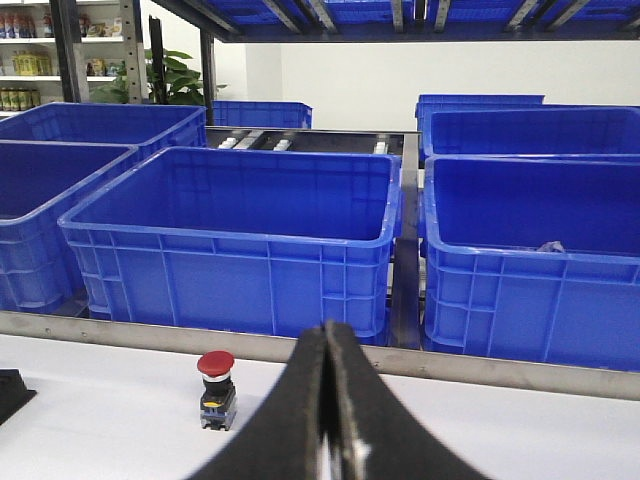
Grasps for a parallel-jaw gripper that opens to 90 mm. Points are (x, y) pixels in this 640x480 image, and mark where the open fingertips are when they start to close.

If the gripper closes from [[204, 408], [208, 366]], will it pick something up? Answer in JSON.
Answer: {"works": true}

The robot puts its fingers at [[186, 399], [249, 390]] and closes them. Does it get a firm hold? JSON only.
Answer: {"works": true}

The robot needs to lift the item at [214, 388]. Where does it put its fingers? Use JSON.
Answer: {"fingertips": [[188, 391], [245, 382]]}

